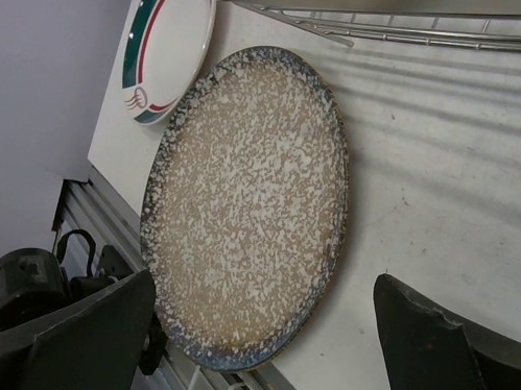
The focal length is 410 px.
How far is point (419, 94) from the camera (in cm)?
25.3
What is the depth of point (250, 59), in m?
0.35
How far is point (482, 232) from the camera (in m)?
0.22
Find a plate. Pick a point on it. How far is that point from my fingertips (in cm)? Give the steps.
Where the fingertips would meet: pixel (263, 283), depth ≈ 14.9 cm
Plate: pixel (244, 205), depth ≈ 34.9 cm
Ahead = object depth - fingertip depth = 34.9 - 14.9 = 20.0 cm
Right of the fingertips ≈ -2.5 cm
Down from the fingertips ≈ -4.3 cm
Total distance = √(ahead² + right² + down²) = √(20.0² + (-2.5)² + (-4.3)²) = 20.6 cm
